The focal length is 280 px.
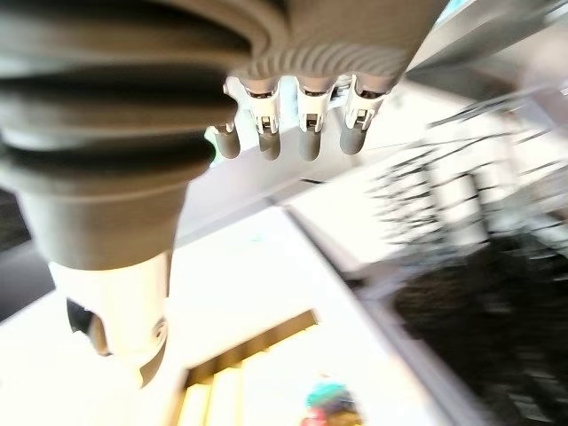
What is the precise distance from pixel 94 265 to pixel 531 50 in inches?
15.31

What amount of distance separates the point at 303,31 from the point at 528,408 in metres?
0.284

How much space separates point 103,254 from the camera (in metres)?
0.107

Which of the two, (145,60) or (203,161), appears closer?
(145,60)

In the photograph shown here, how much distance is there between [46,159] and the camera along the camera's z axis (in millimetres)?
61

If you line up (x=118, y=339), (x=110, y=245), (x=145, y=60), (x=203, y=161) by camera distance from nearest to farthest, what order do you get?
(x=145, y=60) < (x=203, y=161) < (x=110, y=245) < (x=118, y=339)

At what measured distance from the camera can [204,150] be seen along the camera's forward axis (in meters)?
0.076

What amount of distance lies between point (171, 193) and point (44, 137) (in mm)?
43

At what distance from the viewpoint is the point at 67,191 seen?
0.062 meters

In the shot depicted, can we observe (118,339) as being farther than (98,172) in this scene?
Yes

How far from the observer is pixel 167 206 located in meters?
0.105

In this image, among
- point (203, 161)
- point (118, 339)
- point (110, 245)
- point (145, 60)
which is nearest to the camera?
point (145, 60)

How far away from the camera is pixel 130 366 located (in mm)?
189

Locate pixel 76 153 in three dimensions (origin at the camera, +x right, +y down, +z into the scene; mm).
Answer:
(-42, -16, 61)

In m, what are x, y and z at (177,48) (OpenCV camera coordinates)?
(-0.017, -0.032, 0.051)

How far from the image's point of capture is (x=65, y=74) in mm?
49

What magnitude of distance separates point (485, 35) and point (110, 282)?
348mm

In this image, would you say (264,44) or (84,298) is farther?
(84,298)

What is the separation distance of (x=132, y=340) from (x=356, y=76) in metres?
0.174

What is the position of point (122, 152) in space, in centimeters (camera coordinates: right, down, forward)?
(-3.4, -1.7, 6.4)

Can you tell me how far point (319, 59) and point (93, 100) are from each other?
54mm

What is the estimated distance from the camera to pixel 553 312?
23.3cm

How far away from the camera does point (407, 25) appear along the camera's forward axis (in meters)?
0.064
